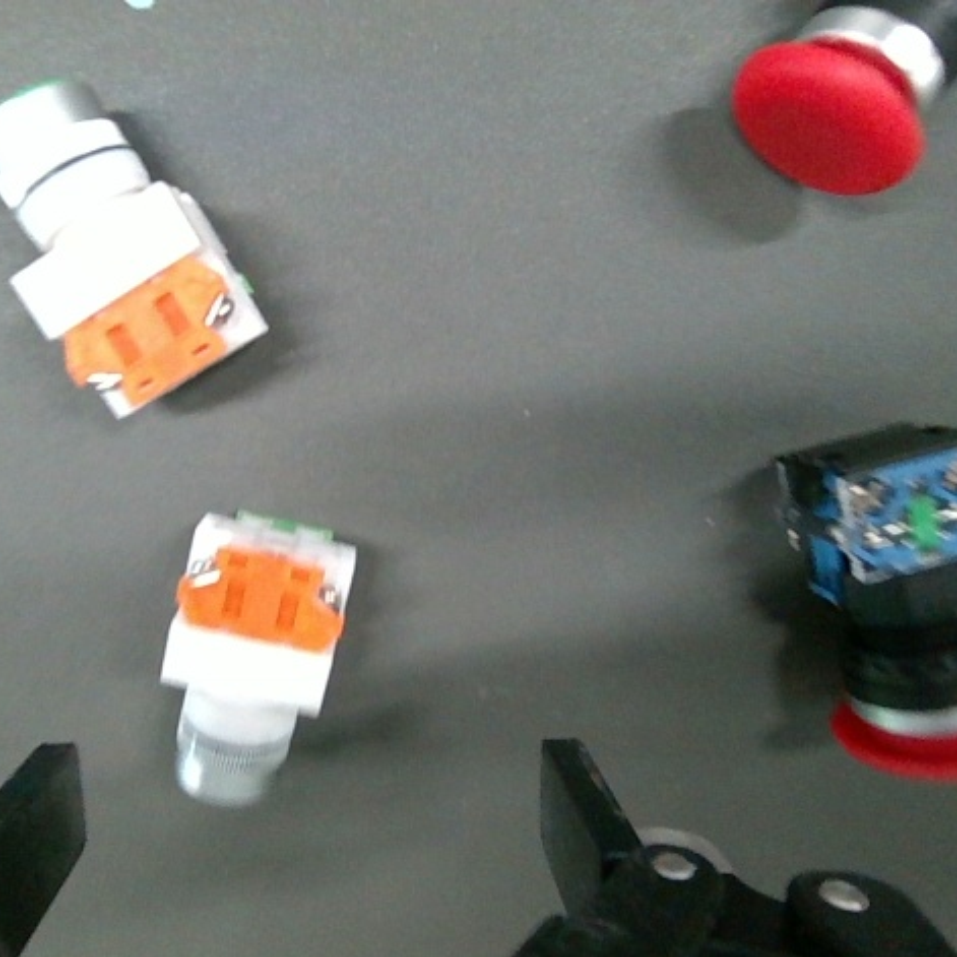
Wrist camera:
### Which ways, and how much each, should the gripper shift so its fingertips land on the red-capped switch at pixel (830, 102)?
A) 97 millimetres right, 137 millimetres up, 6 millimetres back
B) 97 millimetres left, 137 millimetres up, 6 millimetres back
C) 97 millimetres right, 137 millimetres down, 6 millimetres back
D) 97 millimetres left, 137 millimetres down, 6 millimetres back
A

